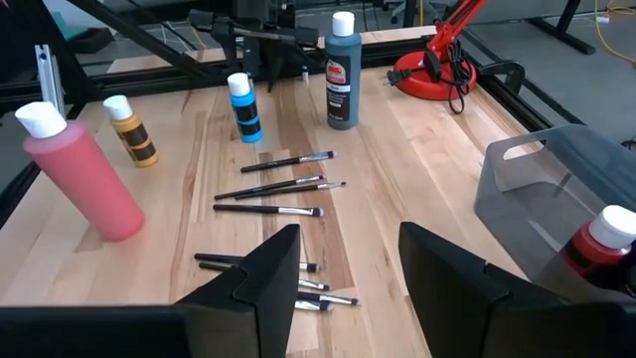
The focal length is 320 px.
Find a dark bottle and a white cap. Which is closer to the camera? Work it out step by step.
Dark bottle: at (343, 41), depth: about 41.4 cm
White cap: at (38, 115), depth: about 27.3 cm
Compare the depths: 27.3 < 41.4
Answer: white cap
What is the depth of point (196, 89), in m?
0.616
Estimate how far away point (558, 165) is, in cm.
39.8
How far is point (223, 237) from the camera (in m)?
0.370
